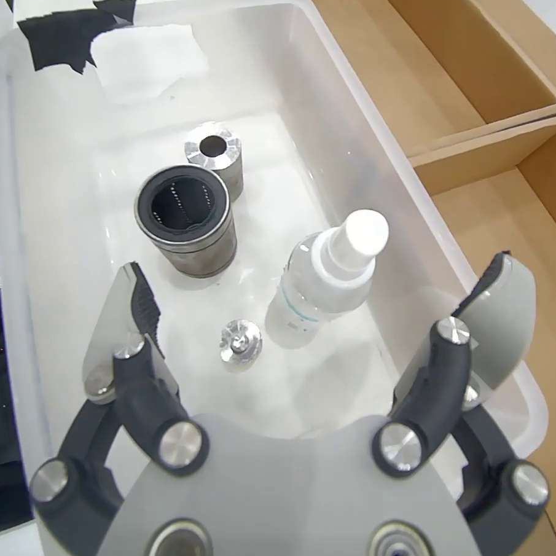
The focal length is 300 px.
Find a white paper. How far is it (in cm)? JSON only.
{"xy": [148, 61], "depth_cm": 19.6}
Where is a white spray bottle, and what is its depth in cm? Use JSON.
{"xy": [329, 279], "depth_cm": 10.9}
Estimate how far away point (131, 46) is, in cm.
18.3
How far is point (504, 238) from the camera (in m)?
0.261
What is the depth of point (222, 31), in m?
0.198
